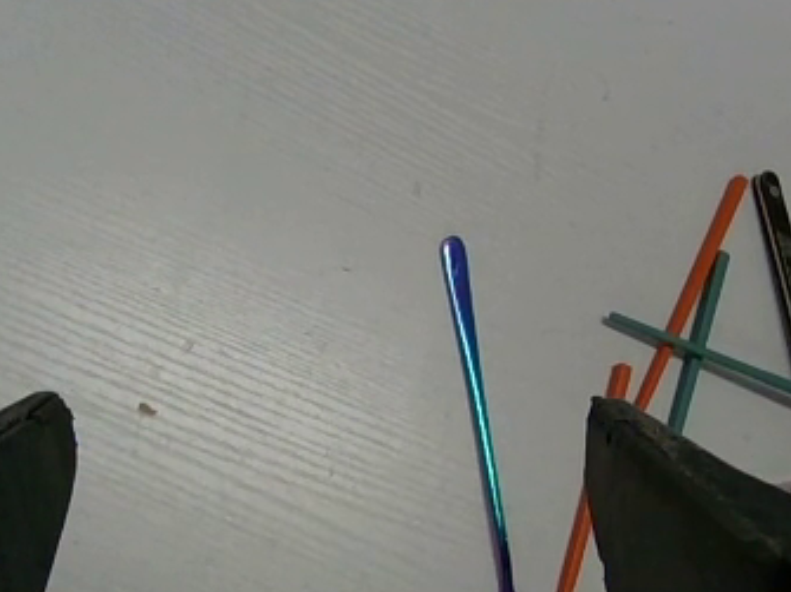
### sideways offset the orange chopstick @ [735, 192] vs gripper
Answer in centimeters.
19.6 cm right.

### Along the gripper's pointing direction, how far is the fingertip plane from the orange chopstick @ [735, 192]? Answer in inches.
10.5 in.

